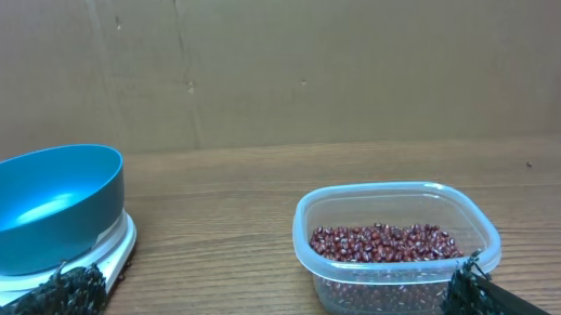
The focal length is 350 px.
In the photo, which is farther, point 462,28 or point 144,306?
point 462,28

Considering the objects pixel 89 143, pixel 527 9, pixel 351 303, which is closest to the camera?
pixel 351 303

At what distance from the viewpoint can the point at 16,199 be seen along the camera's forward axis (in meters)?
0.388

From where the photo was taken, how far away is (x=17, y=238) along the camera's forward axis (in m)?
0.277

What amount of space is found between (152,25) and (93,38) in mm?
102

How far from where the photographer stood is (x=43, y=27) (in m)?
0.558

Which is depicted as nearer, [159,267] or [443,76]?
[159,267]

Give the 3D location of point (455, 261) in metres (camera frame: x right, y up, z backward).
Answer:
(0.124, -0.074, -0.250)

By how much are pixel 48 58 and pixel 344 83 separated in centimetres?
49.8

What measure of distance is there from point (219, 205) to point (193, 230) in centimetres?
5.7

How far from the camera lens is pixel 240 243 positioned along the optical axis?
397mm

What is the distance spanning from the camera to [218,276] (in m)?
0.352

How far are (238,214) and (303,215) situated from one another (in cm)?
15.3

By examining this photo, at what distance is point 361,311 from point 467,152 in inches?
15.26

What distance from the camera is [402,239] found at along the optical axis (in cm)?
32.2

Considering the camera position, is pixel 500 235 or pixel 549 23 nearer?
pixel 500 235

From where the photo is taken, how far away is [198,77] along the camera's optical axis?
58.7 centimetres

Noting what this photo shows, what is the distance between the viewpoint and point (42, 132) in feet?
2.102

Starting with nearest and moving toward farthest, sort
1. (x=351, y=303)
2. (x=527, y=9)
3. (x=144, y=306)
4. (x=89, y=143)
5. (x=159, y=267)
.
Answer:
(x=351, y=303)
(x=144, y=306)
(x=159, y=267)
(x=527, y=9)
(x=89, y=143)

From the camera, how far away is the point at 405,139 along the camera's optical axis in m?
0.622

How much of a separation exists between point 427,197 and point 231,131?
37.7 centimetres

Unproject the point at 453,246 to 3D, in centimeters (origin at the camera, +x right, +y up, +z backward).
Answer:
(15.4, -7.9, -31.3)

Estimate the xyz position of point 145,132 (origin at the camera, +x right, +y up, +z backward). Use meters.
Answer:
(-0.244, 0.045, -0.634)
